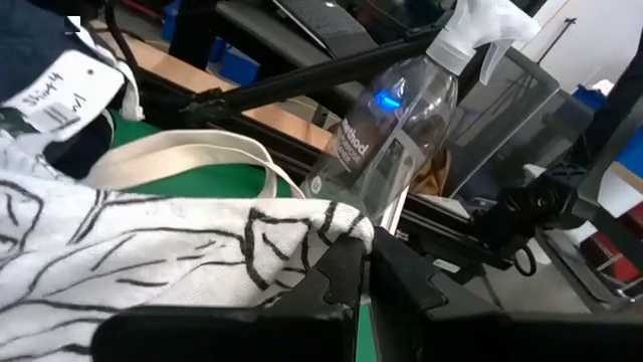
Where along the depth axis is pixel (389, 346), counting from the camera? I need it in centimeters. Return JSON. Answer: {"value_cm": 7.6}
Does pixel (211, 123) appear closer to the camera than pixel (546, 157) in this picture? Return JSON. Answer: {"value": true}
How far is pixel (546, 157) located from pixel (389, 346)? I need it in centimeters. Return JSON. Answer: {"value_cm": 200.1}
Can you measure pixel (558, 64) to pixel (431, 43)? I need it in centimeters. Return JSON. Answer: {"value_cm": 303.8}
